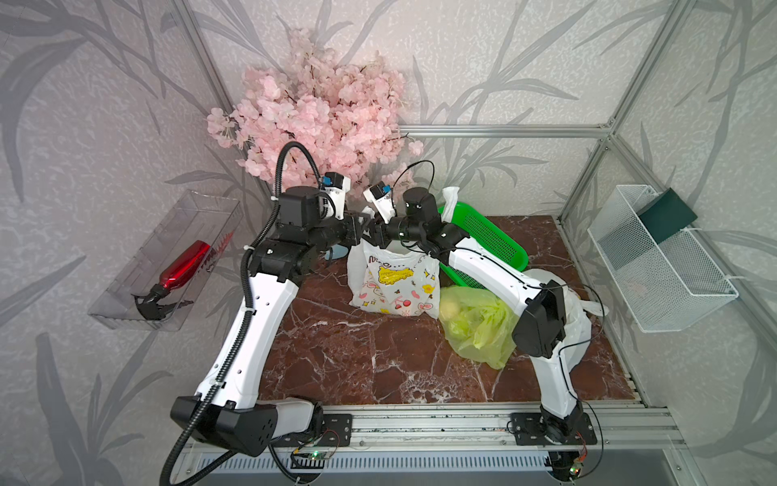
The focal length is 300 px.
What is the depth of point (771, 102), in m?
0.565
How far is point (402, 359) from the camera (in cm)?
87.1
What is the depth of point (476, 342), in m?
0.745
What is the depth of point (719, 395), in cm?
65.1
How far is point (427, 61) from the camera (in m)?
0.832
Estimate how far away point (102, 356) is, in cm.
55.8
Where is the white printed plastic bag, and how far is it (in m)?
(598, 309), 0.904 m
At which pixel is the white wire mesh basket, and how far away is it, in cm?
(674, 287), 61.6 cm
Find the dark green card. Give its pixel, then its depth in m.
(667, 214), 0.739 m
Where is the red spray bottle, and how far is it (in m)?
(182, 269), 0.643 m
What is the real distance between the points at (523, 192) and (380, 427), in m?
0.958
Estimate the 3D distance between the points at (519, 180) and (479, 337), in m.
0.670
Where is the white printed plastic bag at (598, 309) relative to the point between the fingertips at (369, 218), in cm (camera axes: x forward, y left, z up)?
20.9, -66.7, -25.9
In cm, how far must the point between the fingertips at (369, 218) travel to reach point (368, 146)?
19.7
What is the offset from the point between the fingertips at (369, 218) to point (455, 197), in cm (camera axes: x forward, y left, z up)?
6.0, -21.1, 5.9
